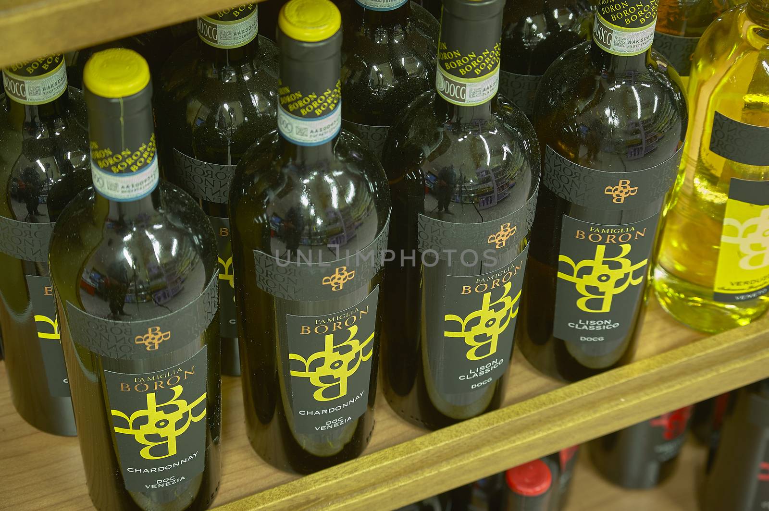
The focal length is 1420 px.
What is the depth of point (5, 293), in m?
0.830
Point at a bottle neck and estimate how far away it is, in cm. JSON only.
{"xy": [310, 98], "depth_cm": 69.5}
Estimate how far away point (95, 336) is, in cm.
74.5
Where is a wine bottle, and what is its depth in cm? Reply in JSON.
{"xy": [641, 450], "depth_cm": 117.9}
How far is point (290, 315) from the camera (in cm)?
77.9
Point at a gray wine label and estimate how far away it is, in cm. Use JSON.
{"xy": [145, 329], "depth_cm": 73.5}
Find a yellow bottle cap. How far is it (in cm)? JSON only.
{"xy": [116, 73], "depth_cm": 65.6}
